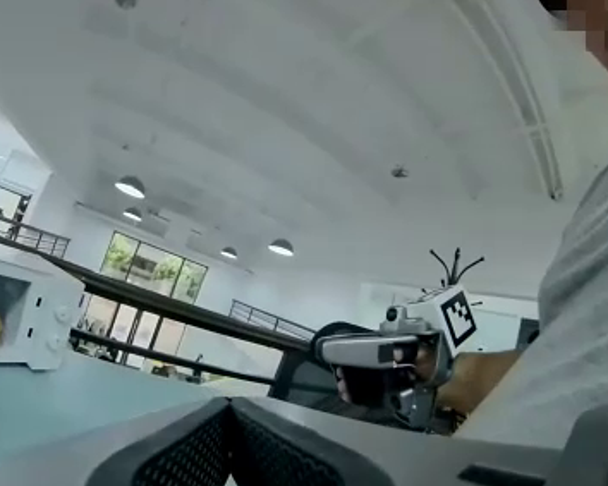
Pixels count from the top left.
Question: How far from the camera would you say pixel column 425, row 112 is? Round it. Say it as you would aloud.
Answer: two hundred seventy-five centimetres

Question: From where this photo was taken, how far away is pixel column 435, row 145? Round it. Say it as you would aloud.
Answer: three hundred fourteen centimetres

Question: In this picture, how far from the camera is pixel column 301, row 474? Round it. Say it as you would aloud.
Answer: six centimetres

